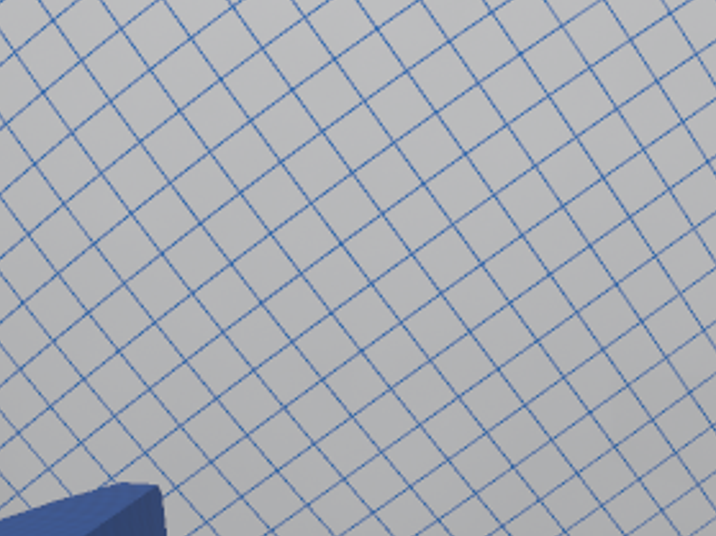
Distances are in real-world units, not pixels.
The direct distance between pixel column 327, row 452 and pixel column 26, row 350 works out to 80 mm.
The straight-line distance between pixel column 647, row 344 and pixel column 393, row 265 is 67 mm.
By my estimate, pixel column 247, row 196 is 242 mm from the camera.
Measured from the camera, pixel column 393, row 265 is 245 mm away.
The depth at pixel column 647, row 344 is 250 mm.
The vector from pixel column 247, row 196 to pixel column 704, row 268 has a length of 113 mm.
